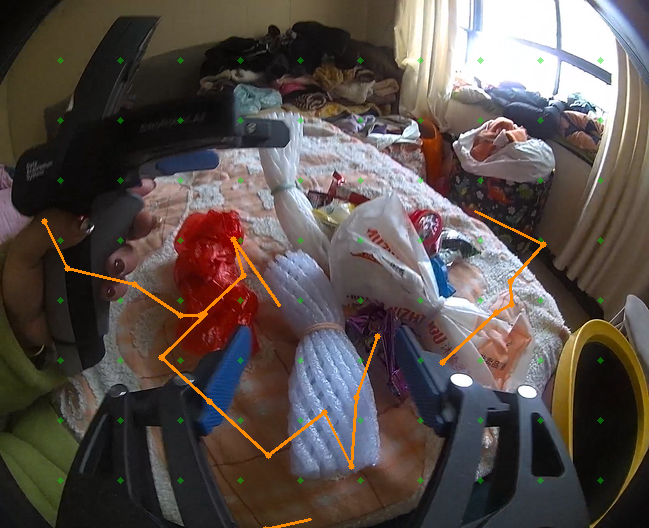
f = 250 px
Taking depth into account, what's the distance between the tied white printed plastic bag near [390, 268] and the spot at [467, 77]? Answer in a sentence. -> The direct distance between the tied white printed plastic bag near [390, 268] and the spot at [467, 77] works out to 210.6 centimeters.
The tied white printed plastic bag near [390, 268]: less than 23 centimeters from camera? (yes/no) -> Yes
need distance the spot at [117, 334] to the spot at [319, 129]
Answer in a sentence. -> The direct distance between the spot at [117, 334] and the spot at [319, 129] works out to 62.2 centimeters.
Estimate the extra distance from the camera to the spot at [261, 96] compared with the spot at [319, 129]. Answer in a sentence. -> The depth gap between the spot at [319, 129] and the farther spot at [261, 96] is 53.3 centimeters.
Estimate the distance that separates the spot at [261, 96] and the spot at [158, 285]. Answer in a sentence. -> Going straight from the spot at [261, 96] to the spot at [158, 285] covers 134.2 centimeters.
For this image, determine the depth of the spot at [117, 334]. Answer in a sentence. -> The picture puts the spot at [117, 334] at a depth of 15.2 centimeters.
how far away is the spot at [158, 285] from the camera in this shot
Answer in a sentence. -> The range from the camera to the spot at [158, 285] is 19.6 centimeters.
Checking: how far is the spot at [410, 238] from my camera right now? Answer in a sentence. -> From the lens, the spot at [410, 238] is about 14.8 centimeters away.
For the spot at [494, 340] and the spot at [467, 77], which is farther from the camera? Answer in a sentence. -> Depth comparison of the spot at [494, 340] and the spot at [467, 77]: the farther is the spot at [467, 77].
